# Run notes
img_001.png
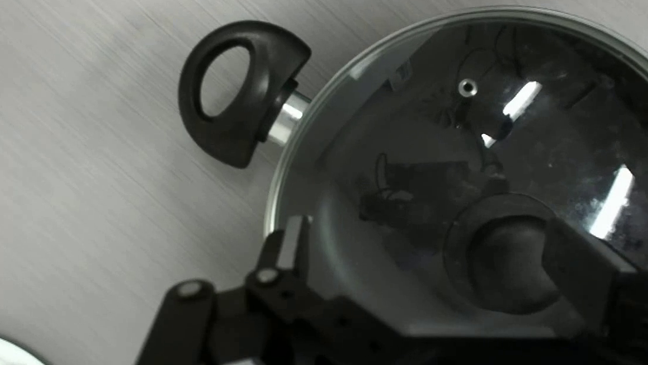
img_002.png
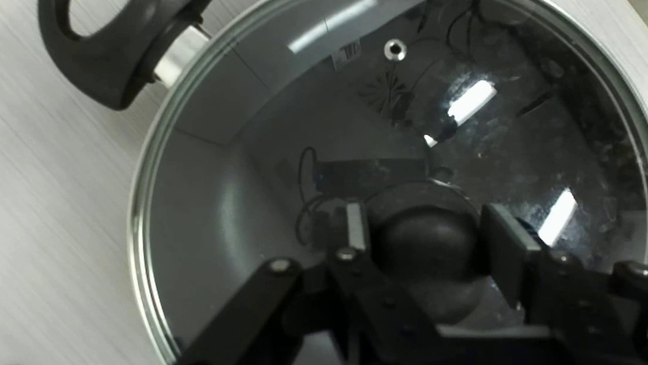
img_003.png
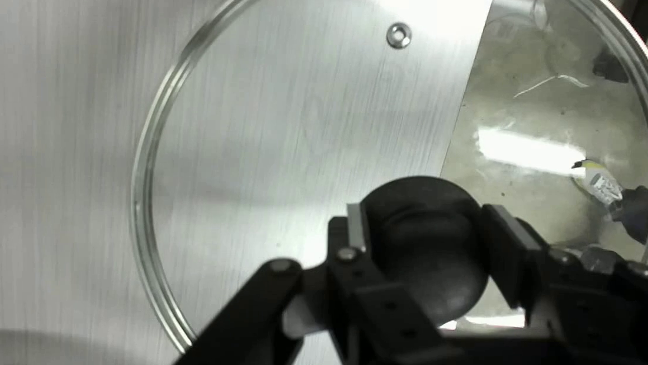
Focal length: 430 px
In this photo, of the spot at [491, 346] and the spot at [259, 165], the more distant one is the spot at [259, 165].
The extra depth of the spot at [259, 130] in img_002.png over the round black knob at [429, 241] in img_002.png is 0.05 m.
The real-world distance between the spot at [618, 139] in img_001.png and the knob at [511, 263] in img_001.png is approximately 0.09 m.
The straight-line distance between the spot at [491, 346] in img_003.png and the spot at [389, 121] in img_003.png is 0.22 m.
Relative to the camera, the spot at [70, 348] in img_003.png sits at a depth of 0.33 m.
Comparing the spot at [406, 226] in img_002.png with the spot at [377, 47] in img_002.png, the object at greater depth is the spot at [377, 47] in img_002.png.
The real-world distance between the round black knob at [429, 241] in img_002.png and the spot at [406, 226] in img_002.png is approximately 0.01 m.
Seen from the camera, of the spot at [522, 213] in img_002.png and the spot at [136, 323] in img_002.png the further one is the spot at [136, 323] in img_002.png.
